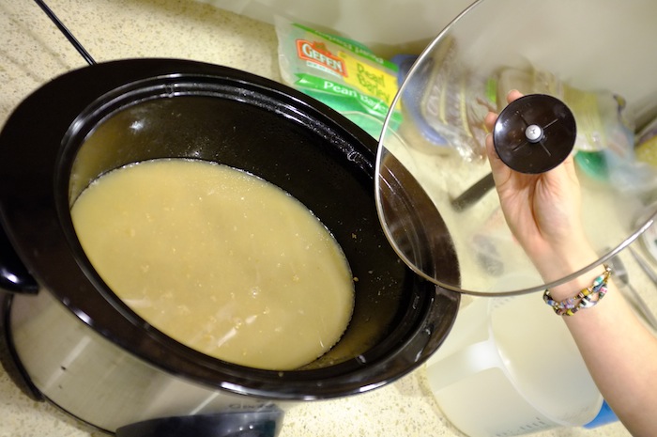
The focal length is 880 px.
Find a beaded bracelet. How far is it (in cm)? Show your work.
Pixel: (581, 297)
Endpoints: (554, 309), (608, 280)
Size in the image = sqrt((608 - 554)**2 + (309 - 280)**2) = 61 px
Real size ~ 5.8 cm
Depth = focal length * real size / size in the image = 880 * 5.8 / 61 = 83.7 cm
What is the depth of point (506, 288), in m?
0.714
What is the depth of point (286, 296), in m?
0.813
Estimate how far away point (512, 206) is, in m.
0.746
